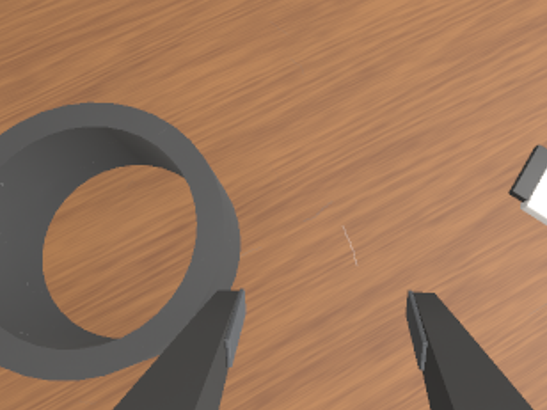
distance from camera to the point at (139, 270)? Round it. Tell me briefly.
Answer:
Depth: 21 centimetres.
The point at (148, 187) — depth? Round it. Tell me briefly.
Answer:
It's roughly 22 centimetres from the lens.
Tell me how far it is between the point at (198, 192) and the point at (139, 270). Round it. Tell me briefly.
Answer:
6 centimetres or so.
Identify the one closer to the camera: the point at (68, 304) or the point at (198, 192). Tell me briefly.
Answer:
Should be the point at (198, 192).
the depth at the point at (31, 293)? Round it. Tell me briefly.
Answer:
20 centimetres or so.
